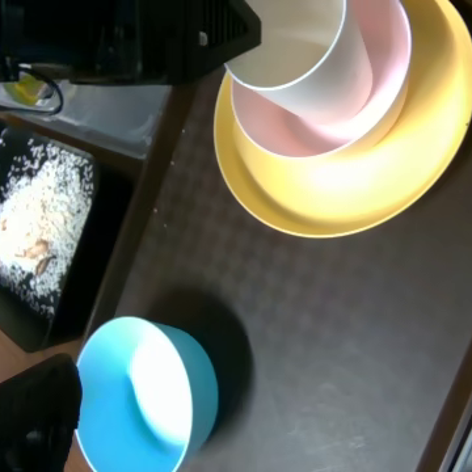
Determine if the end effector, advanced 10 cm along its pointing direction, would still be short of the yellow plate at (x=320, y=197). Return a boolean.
True

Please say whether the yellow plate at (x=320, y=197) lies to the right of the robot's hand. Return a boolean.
True

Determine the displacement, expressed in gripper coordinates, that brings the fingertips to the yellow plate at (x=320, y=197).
Right 2.6 cm, down 2.9 cm, forward 20.9 cm

